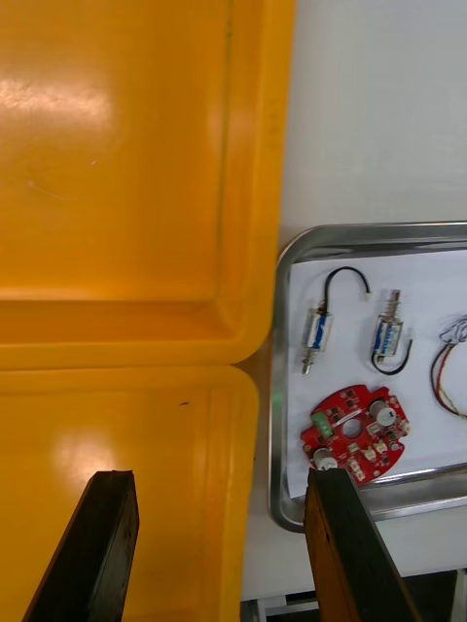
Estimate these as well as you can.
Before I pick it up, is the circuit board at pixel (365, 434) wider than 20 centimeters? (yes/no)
no
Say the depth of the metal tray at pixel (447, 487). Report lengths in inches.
13.7
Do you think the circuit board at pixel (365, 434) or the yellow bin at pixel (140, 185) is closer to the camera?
yellow bin
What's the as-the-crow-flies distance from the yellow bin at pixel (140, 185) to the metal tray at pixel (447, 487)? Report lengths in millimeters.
373
